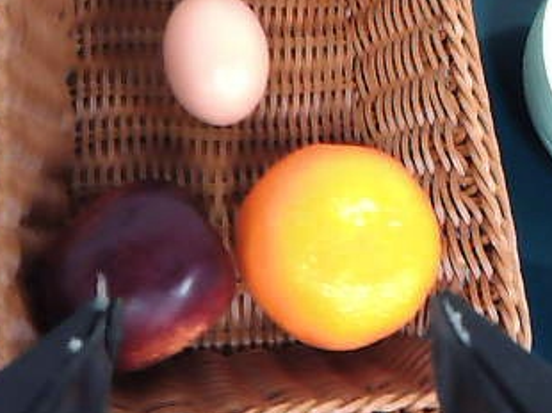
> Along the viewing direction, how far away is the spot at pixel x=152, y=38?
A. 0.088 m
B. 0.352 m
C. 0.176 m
B
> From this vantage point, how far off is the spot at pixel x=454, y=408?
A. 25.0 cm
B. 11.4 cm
B
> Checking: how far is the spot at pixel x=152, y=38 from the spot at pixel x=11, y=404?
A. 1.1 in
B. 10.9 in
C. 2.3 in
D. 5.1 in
B
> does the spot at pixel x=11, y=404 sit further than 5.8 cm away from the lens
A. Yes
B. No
A
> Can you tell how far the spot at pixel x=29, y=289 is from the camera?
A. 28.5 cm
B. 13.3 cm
A
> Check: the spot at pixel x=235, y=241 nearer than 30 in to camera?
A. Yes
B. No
A
